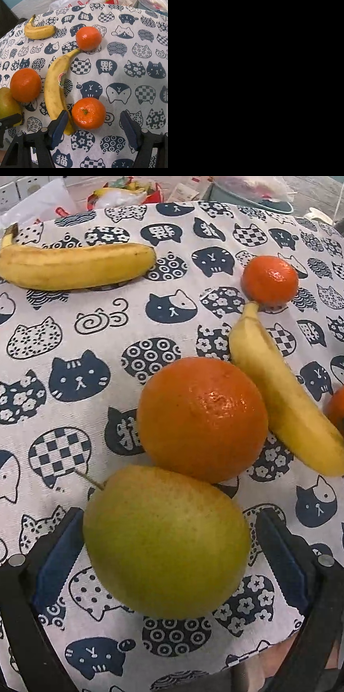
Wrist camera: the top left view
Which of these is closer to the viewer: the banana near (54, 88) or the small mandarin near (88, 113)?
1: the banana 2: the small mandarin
2
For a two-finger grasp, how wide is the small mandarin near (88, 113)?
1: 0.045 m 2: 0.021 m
1
